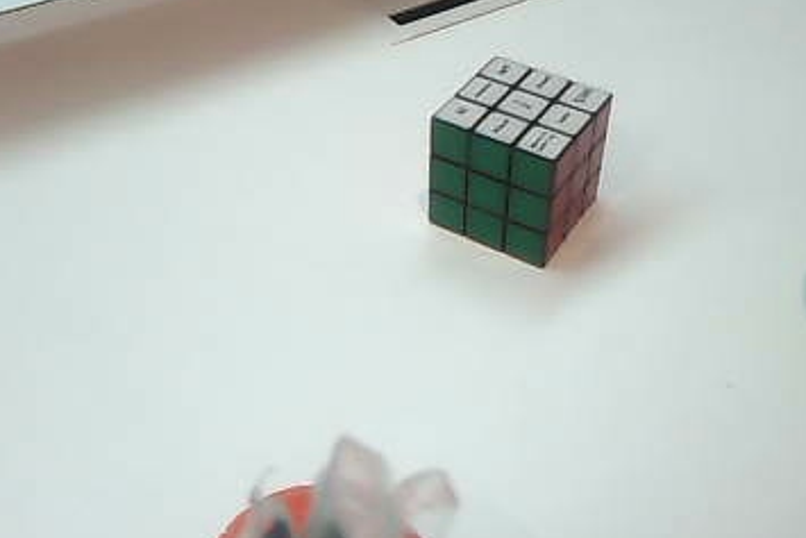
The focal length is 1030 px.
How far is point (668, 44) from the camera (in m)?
0.573
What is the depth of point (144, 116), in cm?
51.9
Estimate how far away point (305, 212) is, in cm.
46.1
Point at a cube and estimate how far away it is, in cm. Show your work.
Position in the image: (514, 173)
Edges: (483, 242), (545, 71)
Size in pixels = √((545 − 483)² + (242 − 71)²) = 182 px
True size ≈ 7.8 cm
Depth = focal length × true size ÷ size in pixels = 1030 × 7.8 ÷ 182 = 44.1 cm
